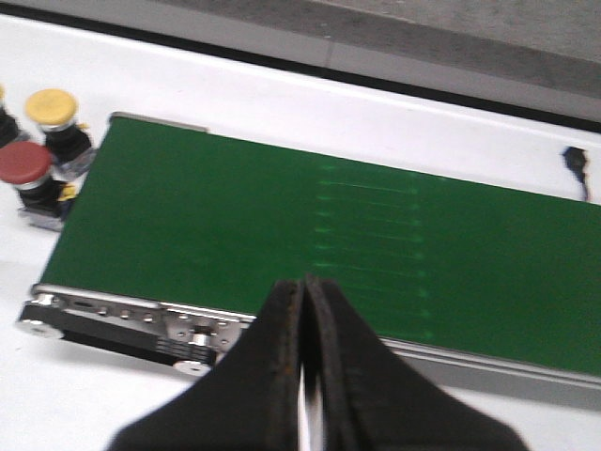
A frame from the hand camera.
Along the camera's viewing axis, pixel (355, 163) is 38 cm out.
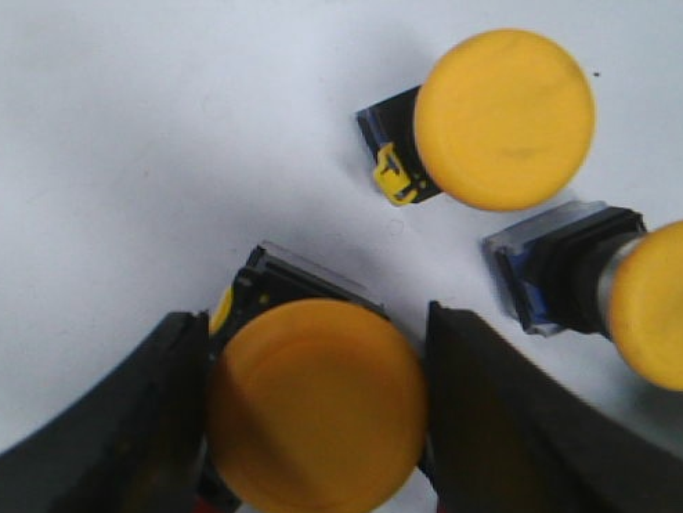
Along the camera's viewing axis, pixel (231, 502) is 17 cm out.
